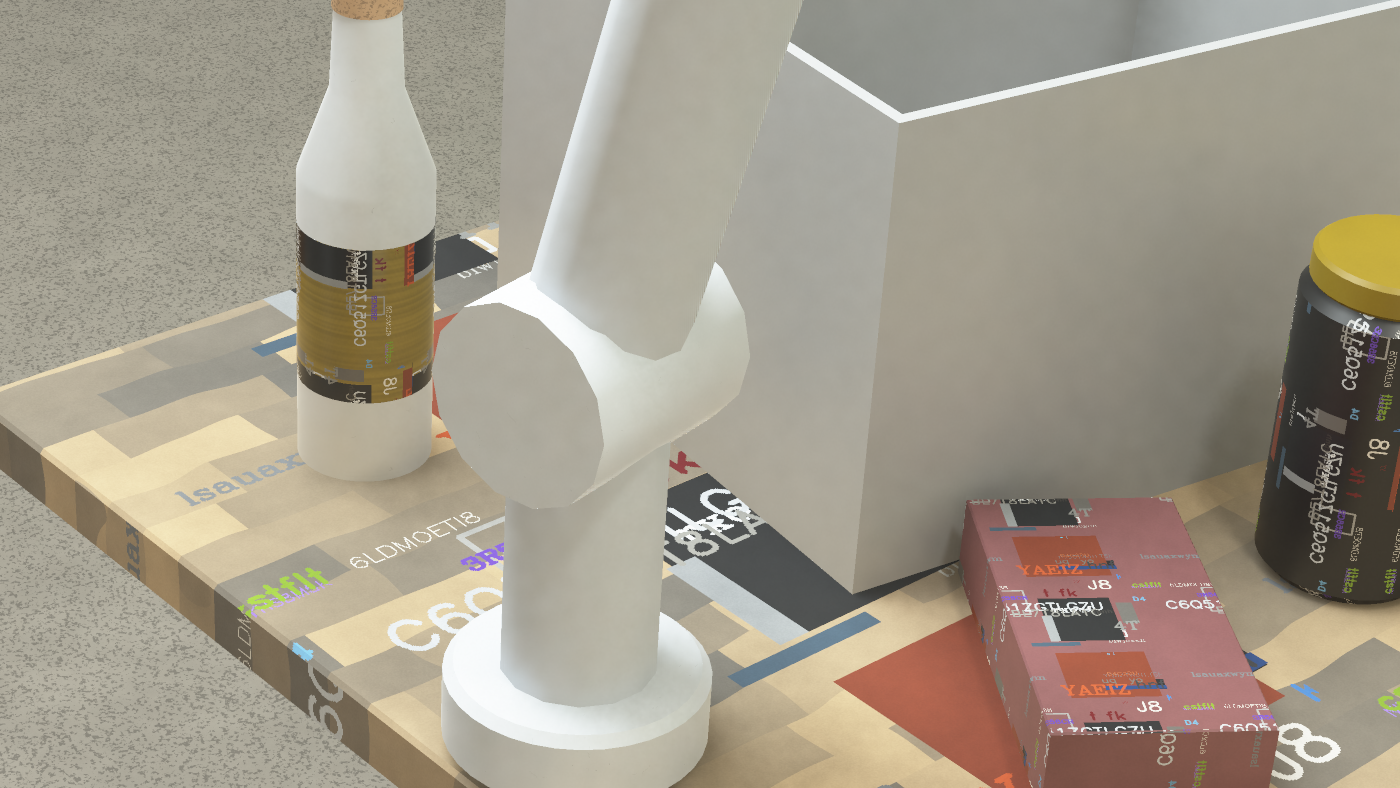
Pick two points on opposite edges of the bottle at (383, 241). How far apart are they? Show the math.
Actual size ≈ 5.9 cm
Edges: (296, 241), (435, 241)
Apparent size = 435 − 296 = 139 px
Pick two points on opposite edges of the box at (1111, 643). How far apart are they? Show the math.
Actual size ≈ 10.5 cm
Edges: (983, 645), (1238, 642)
Apparent size = √((1238 − 983)² + (645 − 642)²) = 255 px
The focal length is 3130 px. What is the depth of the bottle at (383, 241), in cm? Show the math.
Distance from the camera = focal length × actual size / apparent size = 3130 × 5.9 / 139 = 132.9 cm
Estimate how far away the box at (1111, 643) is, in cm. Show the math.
Distance from the camera = focal length × actual size / apparent size = 3130 × 10.5 / 255 = 128.9 cm
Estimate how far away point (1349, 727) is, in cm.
126.6
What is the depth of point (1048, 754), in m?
1.191
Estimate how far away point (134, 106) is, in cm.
338.7
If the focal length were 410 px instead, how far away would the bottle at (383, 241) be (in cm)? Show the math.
Distance from the camera = focal length × actual size / apparent size = 410 × 5.9 / 139 = 17.4 cm
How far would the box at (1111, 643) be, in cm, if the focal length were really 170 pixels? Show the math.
Distance from the camera = focal length × actual size / apparent size = 170 × 10.5 / 255 = 7.0 cm
